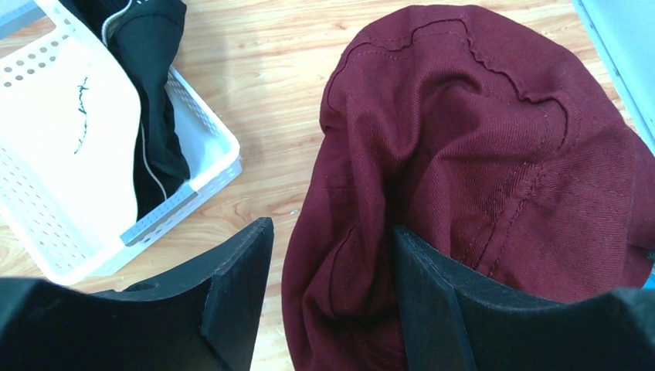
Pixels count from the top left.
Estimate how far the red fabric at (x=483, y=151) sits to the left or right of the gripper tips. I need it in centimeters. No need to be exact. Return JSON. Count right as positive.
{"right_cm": 5}
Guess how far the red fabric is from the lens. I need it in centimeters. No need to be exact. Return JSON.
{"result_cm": 12}
